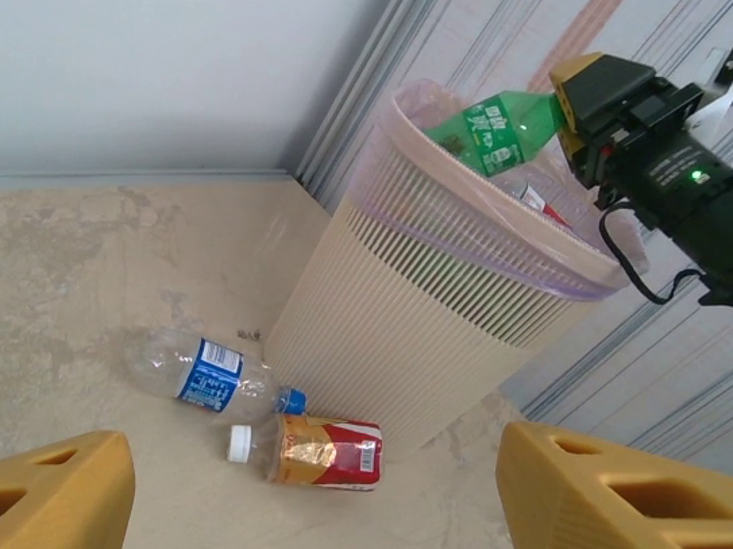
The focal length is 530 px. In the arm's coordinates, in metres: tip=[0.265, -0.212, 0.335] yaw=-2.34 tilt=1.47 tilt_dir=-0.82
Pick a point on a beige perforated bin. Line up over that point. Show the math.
Beige perforated bin: pixel (436, 283)
Where the gripper would land: below the picture
Error right in the picture ≈ 0.161 m
Error up in the picture ≈ 0.276 m
Picture right, in the arm's axes = (cos(yaw), sin(yaw)) = (cos(-2.34), sin(-2.34)) = (-0.696, -0.718)
Picture up, in the arm's axes = (-sin(yaw), cos(yaw)) = (0.718, -0.696)
Move = error right * picture right + error up * picture up = 0.161 * (-0.696, -0.718) + 0.276 * (0.718, -0.696) = (0.086, -0.308) m
Goal = tip + move = (0.265, -0.212) + (0.086, -0.308) = (0.351, -0.520) m
Distance to move = sqrt(0.086^2 + (-0.308)^2) = 0.320 m
Lined up before moving (within 0.02 m)? 0.320 >= 0.02, so no
